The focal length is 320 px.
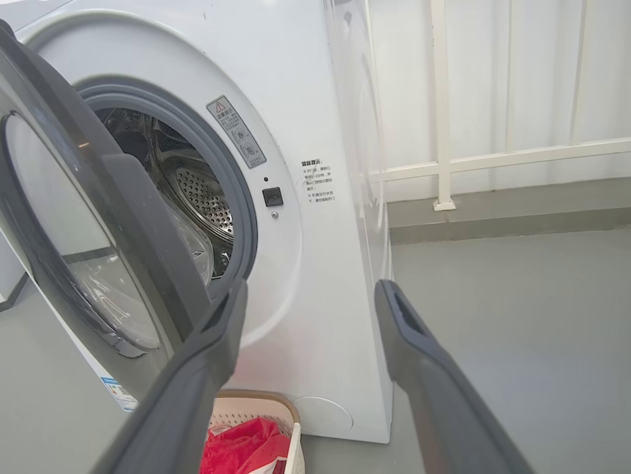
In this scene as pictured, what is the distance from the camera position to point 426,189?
3.518ft

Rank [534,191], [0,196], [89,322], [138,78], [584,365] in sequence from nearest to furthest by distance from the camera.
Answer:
[138,78] → [0,196] → [89,322] → [584,365] → [534,191]

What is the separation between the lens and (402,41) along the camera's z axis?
2.810 ft

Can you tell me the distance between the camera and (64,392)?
76.6 cm

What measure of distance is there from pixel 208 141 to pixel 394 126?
29.40 inches

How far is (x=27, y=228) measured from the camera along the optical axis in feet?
1.415

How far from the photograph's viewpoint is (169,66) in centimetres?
31.7

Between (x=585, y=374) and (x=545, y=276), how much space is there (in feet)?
1.038

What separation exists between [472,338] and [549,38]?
0.800 m

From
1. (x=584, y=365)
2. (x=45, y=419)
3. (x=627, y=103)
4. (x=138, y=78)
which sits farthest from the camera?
(x=627, y=103)

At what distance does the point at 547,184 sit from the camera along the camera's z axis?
1062 mm

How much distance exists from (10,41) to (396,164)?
956 millimetres

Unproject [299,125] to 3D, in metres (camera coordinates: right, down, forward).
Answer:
(-0.015, -0.105, 0.302)

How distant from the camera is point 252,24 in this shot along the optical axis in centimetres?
27.4

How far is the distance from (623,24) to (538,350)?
84.5 centimetres

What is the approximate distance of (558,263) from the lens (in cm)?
84.5

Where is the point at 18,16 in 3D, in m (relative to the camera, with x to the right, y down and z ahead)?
(-0.318, -0.238, 0.311)

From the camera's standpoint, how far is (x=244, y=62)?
288mm

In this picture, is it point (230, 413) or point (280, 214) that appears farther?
point (230, 413)

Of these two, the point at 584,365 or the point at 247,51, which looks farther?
the point at 584,365

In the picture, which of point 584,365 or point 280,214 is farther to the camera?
point 584,365

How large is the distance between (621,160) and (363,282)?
1.112m

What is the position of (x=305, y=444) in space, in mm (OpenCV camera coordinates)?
(-15, 338, 518)
